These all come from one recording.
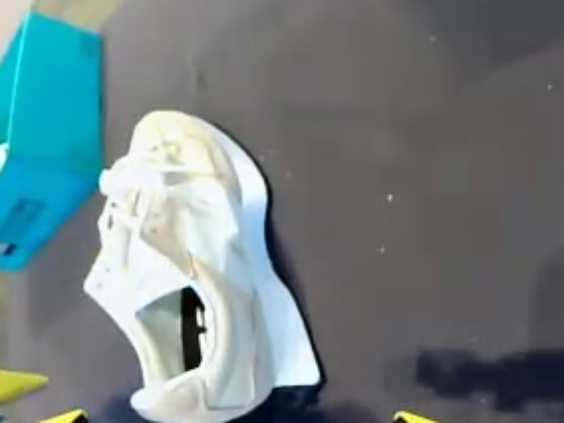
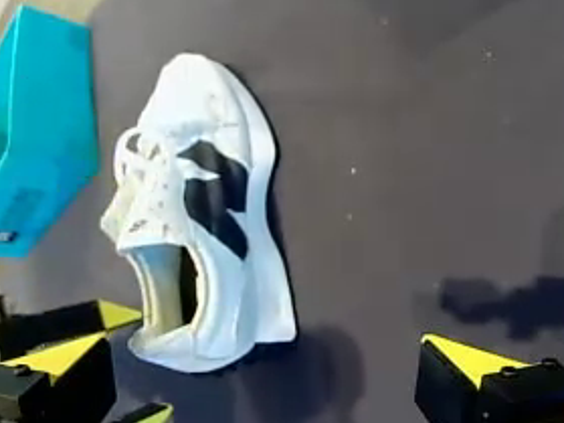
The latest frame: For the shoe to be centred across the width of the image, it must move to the right.
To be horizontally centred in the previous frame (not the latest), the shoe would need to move right.
